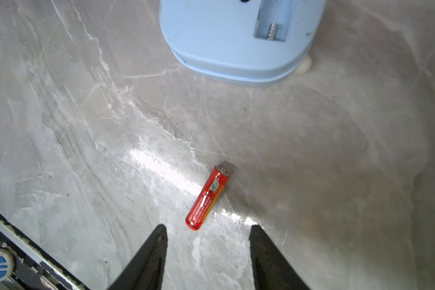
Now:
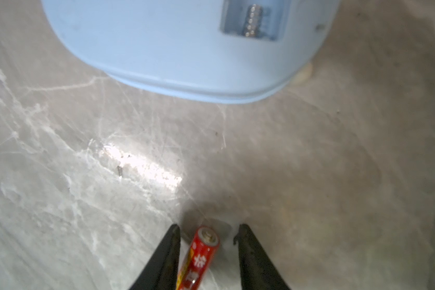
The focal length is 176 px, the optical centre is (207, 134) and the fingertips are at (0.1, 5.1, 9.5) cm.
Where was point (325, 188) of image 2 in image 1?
[324, 152]
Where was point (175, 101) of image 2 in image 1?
[218, 86]
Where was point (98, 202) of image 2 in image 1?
[159, 155]
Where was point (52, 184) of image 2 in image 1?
[128, 141]
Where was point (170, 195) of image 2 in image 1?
[209, 152]
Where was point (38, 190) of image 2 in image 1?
[119, 145]
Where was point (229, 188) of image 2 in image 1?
[251, 148]
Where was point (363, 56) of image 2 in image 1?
[352, 56]
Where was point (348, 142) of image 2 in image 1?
[342, 117]
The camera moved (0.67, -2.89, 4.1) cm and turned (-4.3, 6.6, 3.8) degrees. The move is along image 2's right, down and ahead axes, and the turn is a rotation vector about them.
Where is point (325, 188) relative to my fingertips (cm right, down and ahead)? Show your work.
Match in image 1: (324, 152)
Lens distortion: small
Without the rotation = (324, 152) rotated by (4.3, -6.6, -3.8) degrees = (297, 131)
Parallax in y = 131 - 188 = -57 px
Pixels from centre = 131 - 134 = -3 px
Depth = (focal length · move down - pixels from centre · move ahead) / parallax = (176 · (-2.89) - (-3) · 4.1) / (-57) = (-508.64 - (-12.3)) / (-57) = -496.34 / (-57) = 8.7 cm
Right of the camera ≈ 5.9 cm
Down from the camera ≈ 2.5 cm
Offset = (right, down, depth) - fingertips = (5.9, 2.5, 8.7) - (0.1, 5.1, 9.5) = (5.8, -2.6, -0.8) cm
Between the fingers? no
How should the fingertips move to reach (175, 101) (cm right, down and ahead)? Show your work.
Match in image 1: (218, 86)
Lens distortion: small, but non-square pixels can throw off triangulation
Depth by eye ≈ 9.2 cm
Right of the camera = (x - centre x) · depth / focal length = (175 - 207) · 9.2 / 176 = -1.7 cm
Down from the camera = (y - centre y) · depth / focal length = (101 - 134) · 9.2 / 176 = -1.7 cm
Offset = (right, down, depth) - fingertips = (-1.7, -1.7, 9.2) - (0.1, 5.1, 9.5) = (-1.8, -6.8, -0.3) cm
Between the fingers? no
